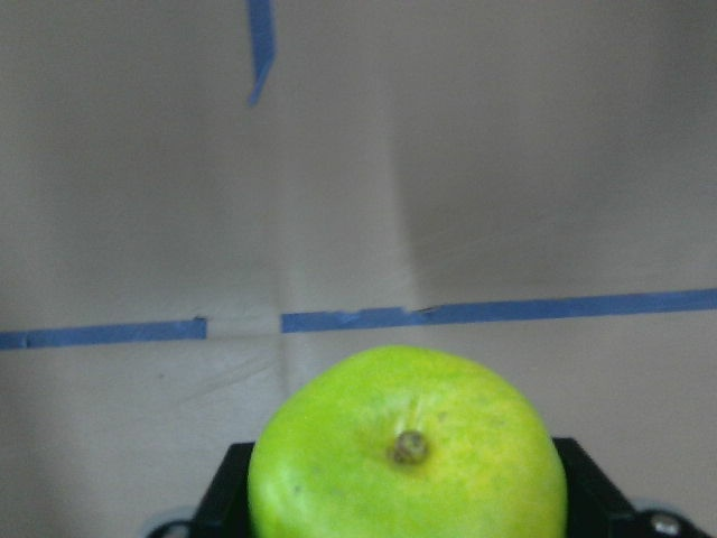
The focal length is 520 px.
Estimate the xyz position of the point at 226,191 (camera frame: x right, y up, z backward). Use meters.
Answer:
(-0.059, 0.034, -0.229)

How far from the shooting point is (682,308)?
232mm

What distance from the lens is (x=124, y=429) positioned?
0.271 meters

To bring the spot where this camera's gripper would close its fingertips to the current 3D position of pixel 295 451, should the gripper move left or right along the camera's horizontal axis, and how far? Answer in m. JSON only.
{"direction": "left", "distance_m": 0.028}

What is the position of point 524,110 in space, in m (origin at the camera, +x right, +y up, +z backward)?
(0.066, 0.064, -0.211)

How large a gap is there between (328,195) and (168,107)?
7.7cm

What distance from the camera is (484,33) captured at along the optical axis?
0.204 meters

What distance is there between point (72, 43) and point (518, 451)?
22.8 centimetres

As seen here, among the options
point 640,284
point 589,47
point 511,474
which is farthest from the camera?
point 640,284

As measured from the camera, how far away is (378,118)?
0.709 ft

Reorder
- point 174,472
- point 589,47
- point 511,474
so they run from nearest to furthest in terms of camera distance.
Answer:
point 511,474 → point 589,47 → point 174,472

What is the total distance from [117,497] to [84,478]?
0.020 m

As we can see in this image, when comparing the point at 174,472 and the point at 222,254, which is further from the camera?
the point at 174,472

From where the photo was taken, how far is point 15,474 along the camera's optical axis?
0.286 metres

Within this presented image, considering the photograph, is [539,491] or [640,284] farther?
[640,284]

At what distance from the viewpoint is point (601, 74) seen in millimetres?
205

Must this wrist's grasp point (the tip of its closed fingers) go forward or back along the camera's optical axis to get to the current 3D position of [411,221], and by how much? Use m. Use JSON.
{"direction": "forward", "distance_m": 0.068}

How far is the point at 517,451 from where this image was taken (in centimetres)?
12.6

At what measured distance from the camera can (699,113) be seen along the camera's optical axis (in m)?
0.207

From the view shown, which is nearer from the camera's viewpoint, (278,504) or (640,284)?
(278,504)

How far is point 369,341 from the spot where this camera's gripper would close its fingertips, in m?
0.090

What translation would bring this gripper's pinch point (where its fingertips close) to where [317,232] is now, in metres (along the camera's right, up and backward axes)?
(-0.031, 0.074, -0.072)

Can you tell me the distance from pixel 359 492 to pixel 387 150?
0.466 feet

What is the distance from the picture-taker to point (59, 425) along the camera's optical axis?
0.273 metres

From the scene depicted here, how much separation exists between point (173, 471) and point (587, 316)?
22.4 cm

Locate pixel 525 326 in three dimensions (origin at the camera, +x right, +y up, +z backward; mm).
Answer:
(76, -26, -239)

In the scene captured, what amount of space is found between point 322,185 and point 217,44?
2.77 inches
